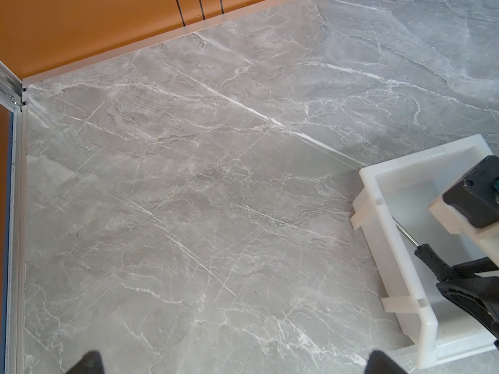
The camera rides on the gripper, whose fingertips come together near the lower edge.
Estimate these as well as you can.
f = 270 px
The approach depth from the fingertips to the screwdriver seen at (424, 254) is about 16 centimetres.
To bring the tool in line with the bin seen at (390, 234), nudge it right.
The screwdriver seen at (424, 254) is positioned to the gripper's right.
